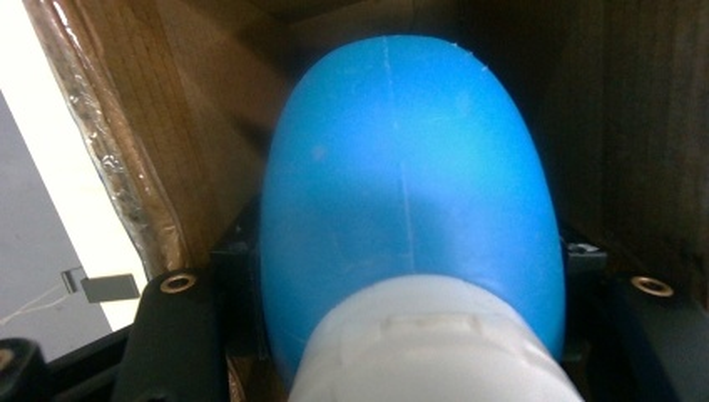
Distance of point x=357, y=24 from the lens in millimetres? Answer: 199 mm.
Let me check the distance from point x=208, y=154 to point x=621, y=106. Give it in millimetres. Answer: 87 mm.
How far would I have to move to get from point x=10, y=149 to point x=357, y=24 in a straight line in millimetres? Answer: 274 mm.
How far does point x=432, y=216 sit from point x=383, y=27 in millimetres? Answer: 163 mm.
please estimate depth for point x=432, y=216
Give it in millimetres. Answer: 68 mm.
